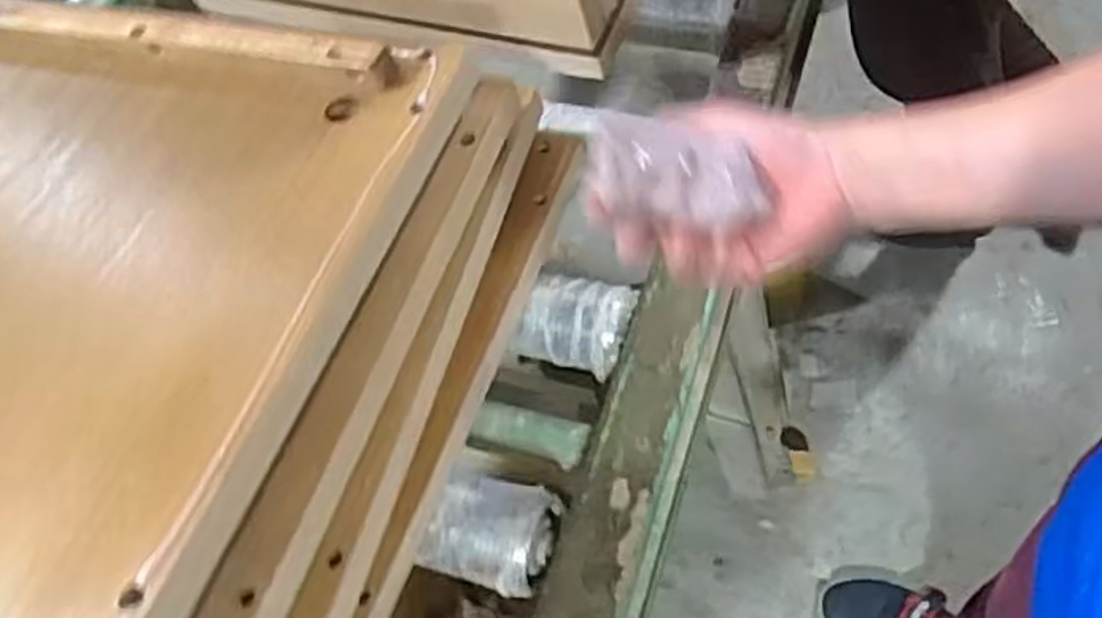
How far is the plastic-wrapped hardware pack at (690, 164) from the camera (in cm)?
47.5
